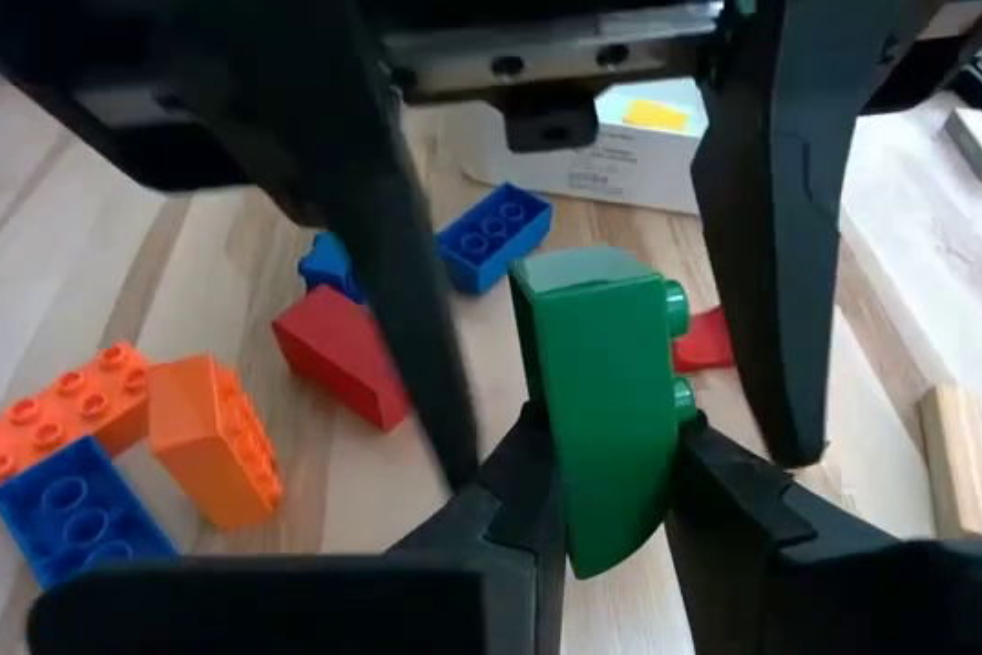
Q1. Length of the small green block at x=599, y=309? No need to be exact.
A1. 47 mm

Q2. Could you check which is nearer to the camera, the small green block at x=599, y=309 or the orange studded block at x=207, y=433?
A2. the small green block

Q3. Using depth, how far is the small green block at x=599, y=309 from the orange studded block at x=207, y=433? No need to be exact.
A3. 146 mm

